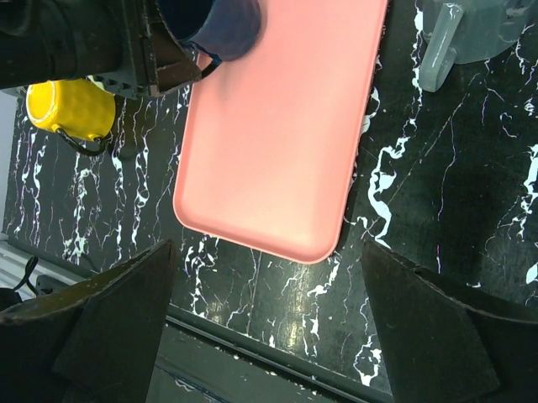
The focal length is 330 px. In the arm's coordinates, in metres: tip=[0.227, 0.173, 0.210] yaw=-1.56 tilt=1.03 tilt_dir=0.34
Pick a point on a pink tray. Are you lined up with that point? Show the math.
Pink tray: pixel (275, 117)
Where the gripper would land if it went straight down: (368, 237)
Error right in the image ≈ -0.096 m
Error up in the image ≈ 0.135 m
Image right, in the arm's axes = (cos(yaw), sin(yaw)) = (cos(-1.56), sin(-1.56)) = (0.011, -1.000)
Image up, in the arm's axes = (-sin(yaw), cos(yaw)) = (1.000, 0.011)
Move = error right × image right + error up × image up = -0.096 × (0.011, -1.000) + 0.135 × (1.000, 0.011) = (0.134, 0.097) m
Target = tip + move = (0.227, 0.173) + (0.134, 0.097) = (0.361, 0.270) m
Length of the move = √(0.134² + 0.097²) = 0.165 m
Lined up (within 0.02 m)? 0.165 ≥ 0.02, so no
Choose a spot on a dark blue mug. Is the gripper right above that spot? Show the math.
Dark blue mug: pixel (221, 28)
Where the gripper would land if it went straight down: (368, 237)
Error right in the image ≈ -0.116 m
Error up in the image ≈ 0.207 m
Image right, in the arm's axes = (cos(yaw), sin(yaw)) = (cos(-1.56), sin(-1.56)) = (0.011, -1.000)
Image up, in the arm's axes = (-sin(yaw), cos(yaw)) = (1.000, 0.011)
Move = error right × image right + error up × image up = -0.116 × (0.011, -1.000) + 0.207 × (1.000, 0.011) = (0.206, 0.118) m
Target = tip + move = (0.227, 0.173) + (0.206, 0.118) = (0.433, 0.291) m
Length of the move = √(0.206² + 0.118²) = 0.237 m
Lined up (within 0.02 m)? 0.237 ≥ 0.02, so no
